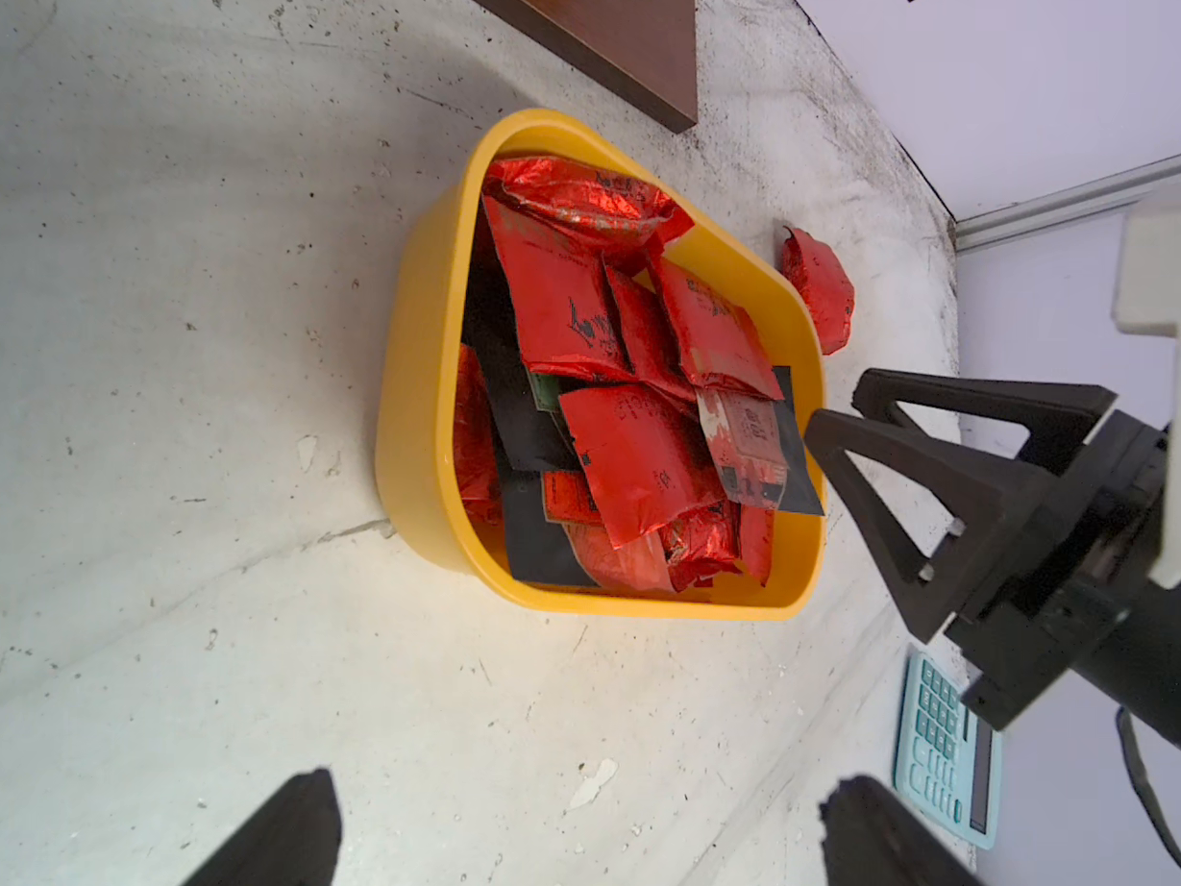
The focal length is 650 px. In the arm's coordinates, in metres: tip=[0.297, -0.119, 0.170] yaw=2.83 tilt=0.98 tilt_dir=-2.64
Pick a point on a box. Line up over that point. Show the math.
Box: at (413, 395)
Going straight down, the gripper lands at: (234, 688)
Error right in the picture ≈ 0.027 m
Error up in the picture ≈ 0.083 m
Picture right, in the arm's axes = (cos(yaw), sin(yaw)) = (cos(2.83), sin(2.83)) = (-0.952, 0.307)
Picture up, in the arm's axes = (-sin(yaw), cos(yaw)) = (-0.307, -0.952)
Move = error right × picture right + error up × picture up = 0.027 × (-0.952, 0.307) + 0.083 × (-0.307, -0.952) = (-0.051, -0.071) m
Target = tip + move = (0.297, -0.119) + (-0.051, -0.071) = (0.246, -0.190) m
Distance to move = √((-0.051)² + (-0.071)²) = 0.087 m
Lined up to begin with (within 0.02 m)? 0.087 ≥ 0.02, so no
